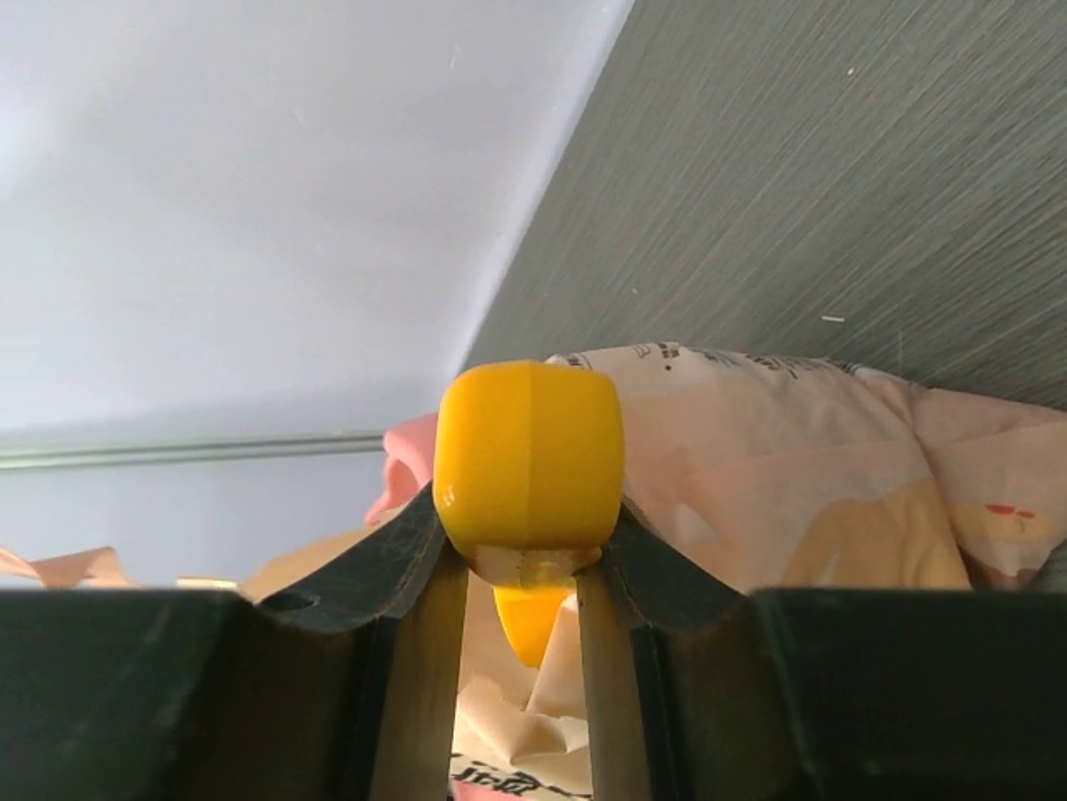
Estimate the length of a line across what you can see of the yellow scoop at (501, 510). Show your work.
Real size ≈ 2.5 cm
Edges: (434, 504), (615, 522)
Size in pixels = √((615 - 434)² + (522 - 504)²) = 182 px
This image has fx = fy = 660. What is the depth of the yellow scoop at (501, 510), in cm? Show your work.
Distance from the camera = focal length · real size / size in pixels = 660 · 2.5 / 182 = 9.1 cm
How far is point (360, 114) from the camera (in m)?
0.531
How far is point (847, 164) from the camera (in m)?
0.280
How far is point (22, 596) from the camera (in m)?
0.035
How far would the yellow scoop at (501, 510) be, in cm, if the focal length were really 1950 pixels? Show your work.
Distance from the camera = focal length · real size / size in pixels = 1950 · 2.5 / 182 = 26.8 cm
